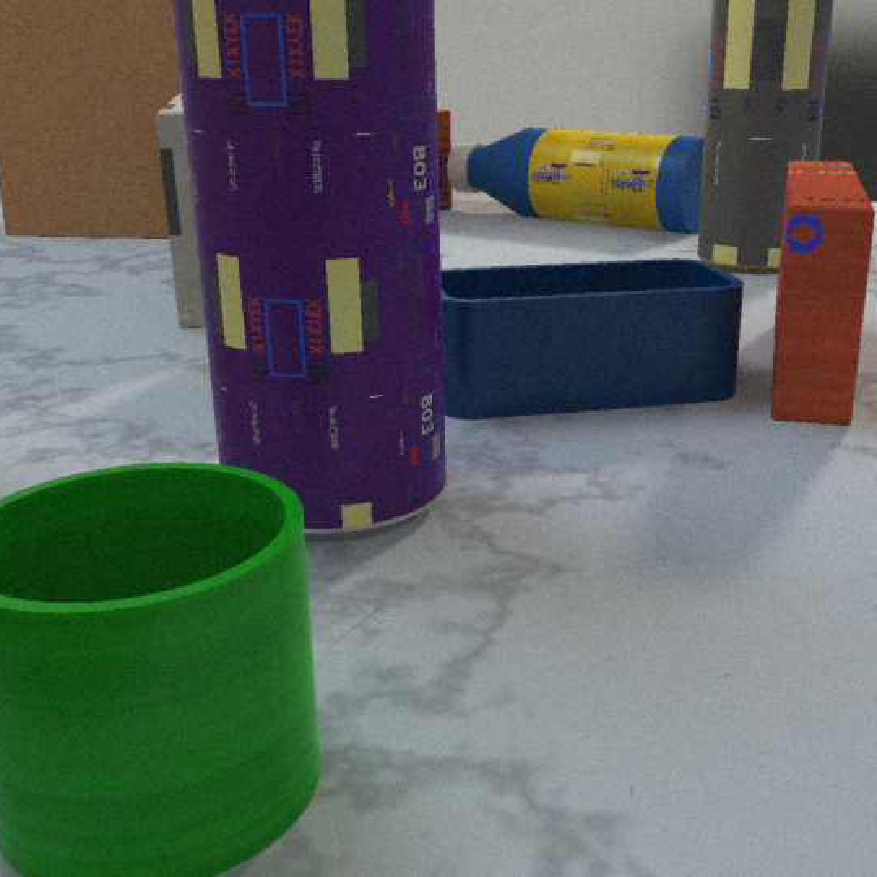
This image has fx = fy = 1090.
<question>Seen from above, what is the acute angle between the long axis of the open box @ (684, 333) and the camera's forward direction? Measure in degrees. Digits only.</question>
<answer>82</answer>
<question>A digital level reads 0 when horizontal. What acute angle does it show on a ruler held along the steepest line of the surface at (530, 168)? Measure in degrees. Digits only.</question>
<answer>76</answer>
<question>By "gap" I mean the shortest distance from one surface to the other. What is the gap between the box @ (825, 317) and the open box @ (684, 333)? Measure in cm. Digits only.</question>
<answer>1.1</answer>
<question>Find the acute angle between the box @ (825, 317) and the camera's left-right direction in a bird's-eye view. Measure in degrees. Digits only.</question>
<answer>73</answer>
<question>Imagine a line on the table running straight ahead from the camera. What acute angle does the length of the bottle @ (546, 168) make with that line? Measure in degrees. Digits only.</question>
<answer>53</answer>
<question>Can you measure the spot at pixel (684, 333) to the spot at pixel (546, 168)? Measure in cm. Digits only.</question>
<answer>32.1</answer>
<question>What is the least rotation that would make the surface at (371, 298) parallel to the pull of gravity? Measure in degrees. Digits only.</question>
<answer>0</answer>
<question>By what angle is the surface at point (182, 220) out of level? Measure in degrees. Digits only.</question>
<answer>90</answer>
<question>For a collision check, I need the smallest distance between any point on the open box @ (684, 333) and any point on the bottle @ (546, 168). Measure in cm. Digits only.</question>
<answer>22.7</answer>
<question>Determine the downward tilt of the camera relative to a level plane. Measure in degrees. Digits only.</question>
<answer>21</answer>
